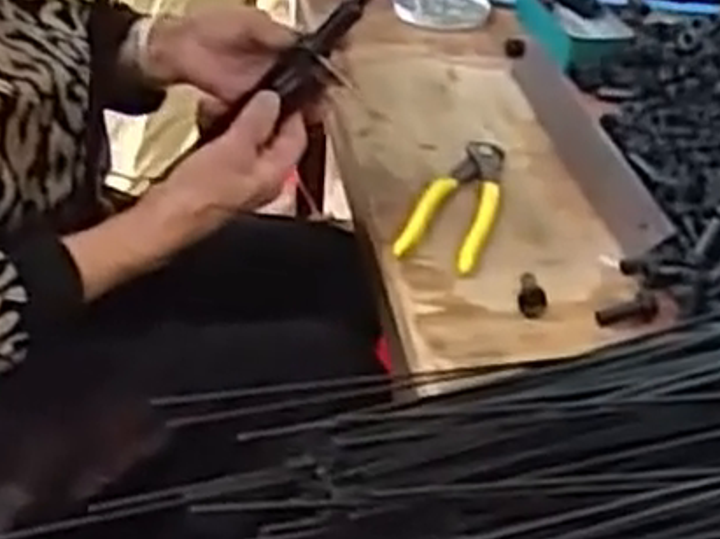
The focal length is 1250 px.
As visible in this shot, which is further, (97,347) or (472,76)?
(472,76)

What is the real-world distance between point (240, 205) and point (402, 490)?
356 millimetres

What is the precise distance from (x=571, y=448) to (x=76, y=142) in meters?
0.454

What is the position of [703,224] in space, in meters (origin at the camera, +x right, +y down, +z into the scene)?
(0.226, -0.029, 0.806)

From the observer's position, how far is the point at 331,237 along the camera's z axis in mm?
1010

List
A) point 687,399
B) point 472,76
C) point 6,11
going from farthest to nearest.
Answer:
point 472,76 → point 6,11 → point 687,399

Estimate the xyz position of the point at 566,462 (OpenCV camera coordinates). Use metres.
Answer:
(0.095, 0.089, 0.577)

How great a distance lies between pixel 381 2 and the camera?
3.786ft

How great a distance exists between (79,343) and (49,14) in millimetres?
233

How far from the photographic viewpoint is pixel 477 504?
0.552 m

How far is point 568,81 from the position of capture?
102.4cm

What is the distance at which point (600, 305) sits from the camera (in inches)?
29.82

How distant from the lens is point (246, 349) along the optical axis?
2.955ft

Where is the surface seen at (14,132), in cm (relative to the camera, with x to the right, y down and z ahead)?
(-21.6, -8.7, 80.5)

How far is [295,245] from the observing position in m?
1.014

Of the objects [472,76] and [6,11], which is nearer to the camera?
[6,11]

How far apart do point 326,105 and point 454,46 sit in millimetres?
239

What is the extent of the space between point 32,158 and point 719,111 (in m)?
0.500

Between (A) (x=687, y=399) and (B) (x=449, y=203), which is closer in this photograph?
(A) (x=687, y=399)

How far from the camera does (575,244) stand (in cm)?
81.2

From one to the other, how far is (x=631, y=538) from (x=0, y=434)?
18.42 inches

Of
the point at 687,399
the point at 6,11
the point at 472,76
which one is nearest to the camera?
the point at 687,399

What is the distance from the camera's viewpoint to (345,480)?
571 mm
